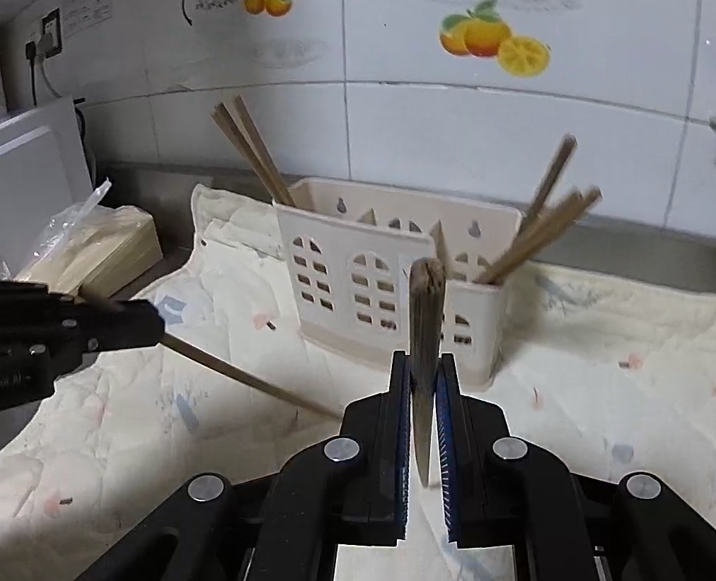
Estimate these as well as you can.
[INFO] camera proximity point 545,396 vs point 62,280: point 545,396
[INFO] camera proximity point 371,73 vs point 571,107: point 571,107
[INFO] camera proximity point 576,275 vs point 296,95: point 576,275
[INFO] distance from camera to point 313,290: 38.4 centimeters
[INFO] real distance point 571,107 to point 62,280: 60.5 centimeters
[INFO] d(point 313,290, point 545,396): 22.1 centimeters
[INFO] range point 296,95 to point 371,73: 9.4 centimeters
